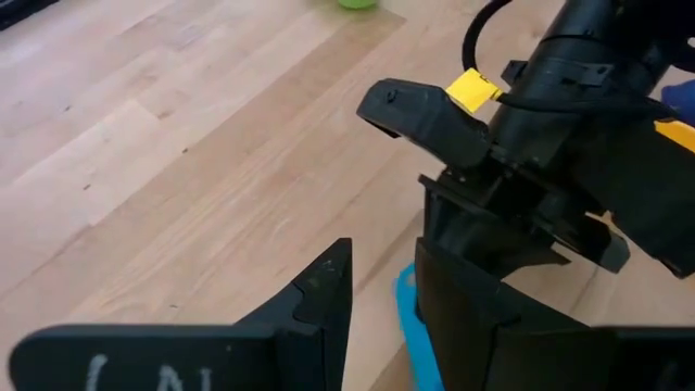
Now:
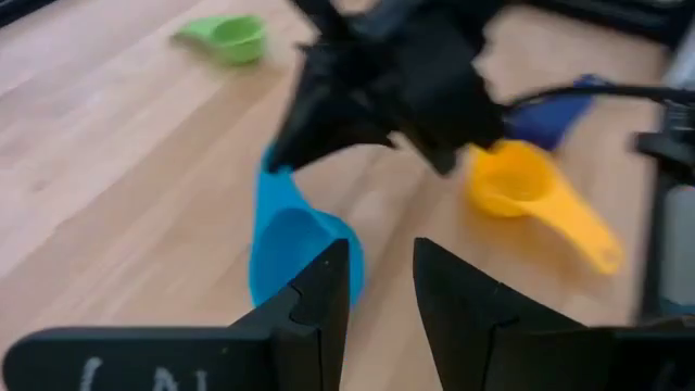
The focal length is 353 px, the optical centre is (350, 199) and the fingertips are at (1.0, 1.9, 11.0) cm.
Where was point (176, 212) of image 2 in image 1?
[287, 152]
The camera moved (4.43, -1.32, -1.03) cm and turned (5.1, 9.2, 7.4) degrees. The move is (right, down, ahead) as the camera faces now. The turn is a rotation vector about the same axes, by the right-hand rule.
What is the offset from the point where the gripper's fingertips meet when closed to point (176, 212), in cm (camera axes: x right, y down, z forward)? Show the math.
Same point in image 1: (287, 152)
Lens distortion: small
Without the rotation = (287, 152) rotated by (-5.1, -9.2, -7.4) degrees = (223, 195)
Shift in x = 223 - 176 = 47 px
Pixels from centre = 223 - 350 = -127 px
Depth = (focal length * move right - pixels from centre * move ahead) / shift = (353 * 4.43 - (-127) * (-1.03)) / 47 = (1563.79 - 130.81) / 47 = 1432.98 / 47 = 30.5 cm
Right of the camera = (x - centre x) * depth / focal length = (176 - 350) * 30.5 / 353 = -15.0 cm
Down from the camera = (y - centre y) * depth / focal length = (212 - 199) * 30.5 / 353 = 1.1 cm
From the fingertips = (right, down, depth) - fingertips = (-15.0, 1.1, 30.5) - (1.0, 1.9, 11.0) = (-16.0, -0.8, 19.5) cm
Between the fingers? no
